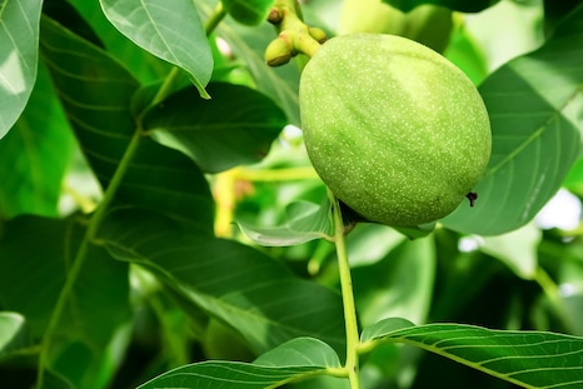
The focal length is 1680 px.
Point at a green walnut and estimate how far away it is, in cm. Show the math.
Pixel: (392, 126)
Endpoints: (319, 49), (467, 202)
Size in the image = √((467 - 319)² + (202 - 49)²) = 213 px
Actual size ≈ 4.8 cm
Distance from the camera = focal length · actual size / size in the image = 1680 · 4.8 / 213 = 37.9 cm
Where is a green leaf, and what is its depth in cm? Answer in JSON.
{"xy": [563, 105], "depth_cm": 45.1}
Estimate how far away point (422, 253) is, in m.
0.56
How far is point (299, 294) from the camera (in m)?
0.45
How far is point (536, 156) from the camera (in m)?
0.44
